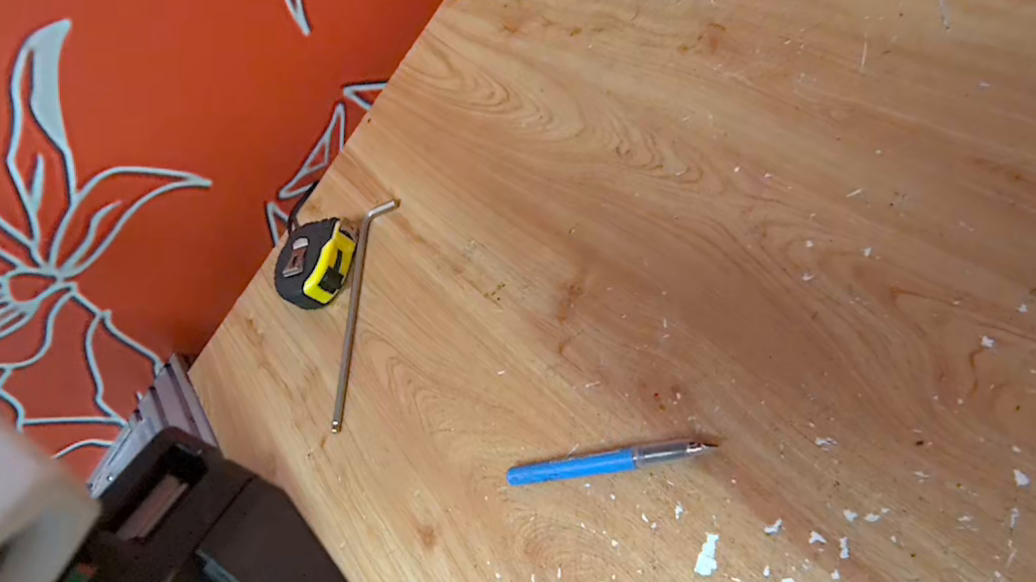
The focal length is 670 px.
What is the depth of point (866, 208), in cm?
33.8
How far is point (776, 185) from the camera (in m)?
0.371
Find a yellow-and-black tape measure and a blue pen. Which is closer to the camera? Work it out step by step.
Yellow-and-black tape measure: pixel (318, 249), depth ≈ 56.0 cm
Blue pen: pixel (617, 460), depth ≈ 36.3 cm
Compare the depths: 36.3 < 56.0
Closer: blue pen
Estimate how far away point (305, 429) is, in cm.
54.0
